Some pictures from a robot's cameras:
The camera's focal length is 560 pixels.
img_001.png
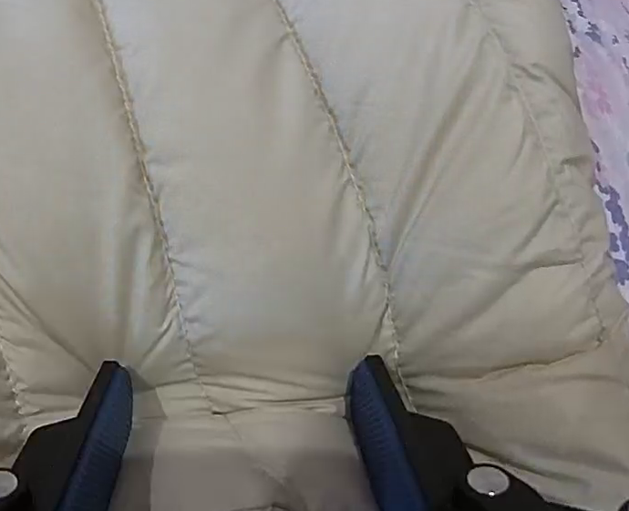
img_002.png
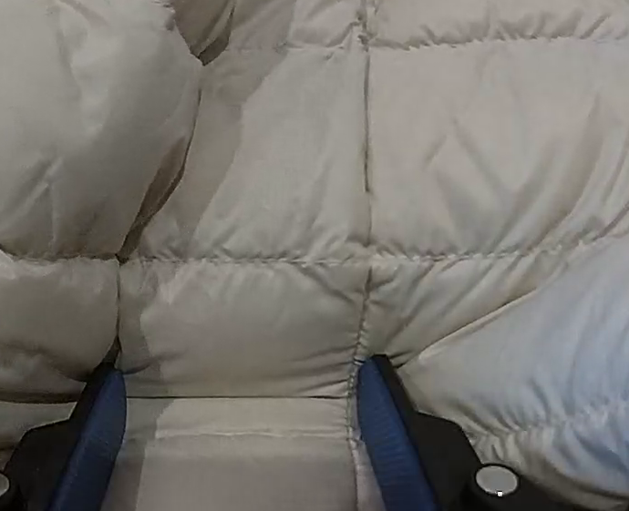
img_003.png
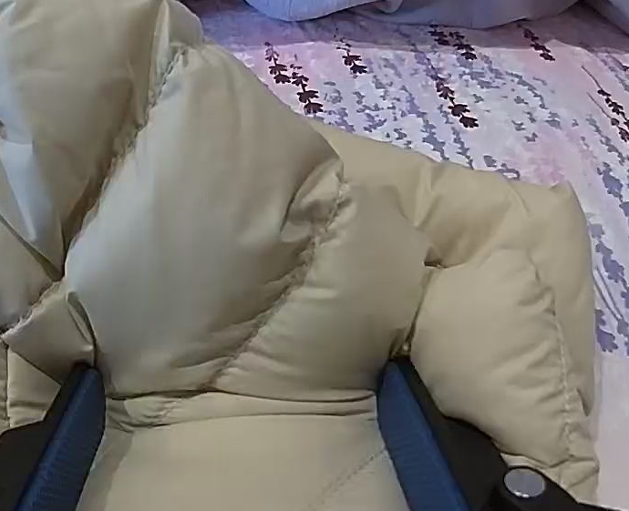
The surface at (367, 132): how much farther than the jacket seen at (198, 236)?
Around 136 mm

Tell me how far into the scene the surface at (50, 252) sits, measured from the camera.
Around 98 mm

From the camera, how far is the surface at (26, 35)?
Around 88 mm

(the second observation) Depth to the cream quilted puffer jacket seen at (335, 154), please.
Around 111 mm

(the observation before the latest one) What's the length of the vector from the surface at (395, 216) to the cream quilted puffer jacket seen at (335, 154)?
Around 17 mm

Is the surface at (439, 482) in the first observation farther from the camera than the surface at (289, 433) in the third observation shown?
No

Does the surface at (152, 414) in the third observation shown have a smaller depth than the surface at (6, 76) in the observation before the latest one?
No

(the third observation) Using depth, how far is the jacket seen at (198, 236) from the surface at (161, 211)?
Around 8 mm

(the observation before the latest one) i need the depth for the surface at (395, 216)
Around 108 mm

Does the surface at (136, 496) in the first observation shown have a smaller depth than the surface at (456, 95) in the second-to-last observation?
Yes

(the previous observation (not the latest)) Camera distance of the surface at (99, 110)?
Around 91 mm

